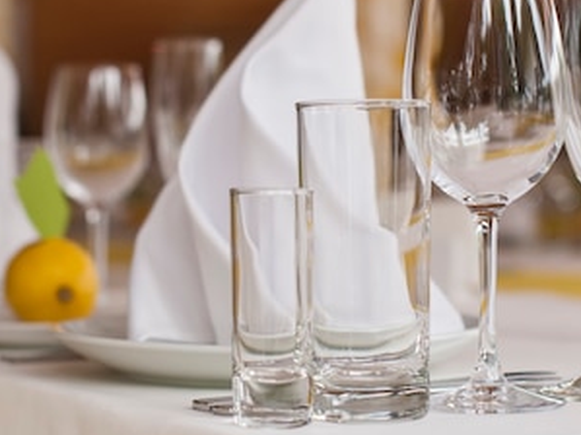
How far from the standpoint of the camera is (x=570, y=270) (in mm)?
2628

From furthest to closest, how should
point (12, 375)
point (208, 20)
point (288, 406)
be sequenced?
point (208, 20) → point (12, 375) → point (288, 406)

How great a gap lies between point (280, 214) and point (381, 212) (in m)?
0.06

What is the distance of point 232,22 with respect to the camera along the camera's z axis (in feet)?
40.3

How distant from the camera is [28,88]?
11.9 m

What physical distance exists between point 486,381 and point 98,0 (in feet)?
37.1

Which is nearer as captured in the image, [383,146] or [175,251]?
[383,146]

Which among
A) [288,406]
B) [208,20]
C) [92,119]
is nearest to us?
[288,406]

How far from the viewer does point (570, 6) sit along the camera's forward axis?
1095mm

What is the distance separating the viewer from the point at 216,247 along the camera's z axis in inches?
48.7

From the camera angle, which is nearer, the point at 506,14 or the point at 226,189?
the point at 506,14

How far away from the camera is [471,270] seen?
2.14m

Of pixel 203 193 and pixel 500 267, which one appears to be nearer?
pixel 203 193

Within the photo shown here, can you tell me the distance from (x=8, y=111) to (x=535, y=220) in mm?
1564

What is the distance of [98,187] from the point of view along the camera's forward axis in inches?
70.0

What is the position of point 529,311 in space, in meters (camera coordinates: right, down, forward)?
(0.28, 0.11, 1.93)

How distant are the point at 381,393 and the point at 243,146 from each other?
0.31 metres

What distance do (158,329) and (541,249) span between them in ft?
6.60

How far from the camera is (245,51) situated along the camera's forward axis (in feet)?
4.22

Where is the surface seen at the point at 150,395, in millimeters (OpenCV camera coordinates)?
(-98, 124, 1151)

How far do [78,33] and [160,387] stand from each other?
11106 millimetres

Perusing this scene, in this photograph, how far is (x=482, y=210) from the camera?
3.51 ft

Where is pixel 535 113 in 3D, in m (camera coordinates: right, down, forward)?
(0.15, -0.07, 1.03)
